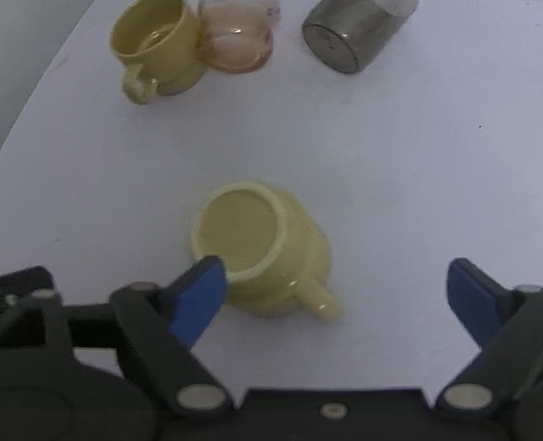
Checking the spot at pixel <142, 305> against the spot at pixel <182, 49>, the farther from the camera turns out to be the spot at pixel <182, 49>.
Checking the spot at pixel <389, 160> against the spot at pixel <281, 90>, the farther from the camera turns out to be the spot at pixel <281, 90>.
Along the camera's viewing axis, the spot at pixel <339, 100> is 40.0 cm out.
Along the camera's viewing axis, the spot at pixel <511, 102> is 35.0 cm out.
The estimated distance from the spot at pixel <511, 102> to the spot at pixel <182, 49> is 30.8 cm.
The range from the camera to the spot at pixel <314, 140> is 39.1 cm.
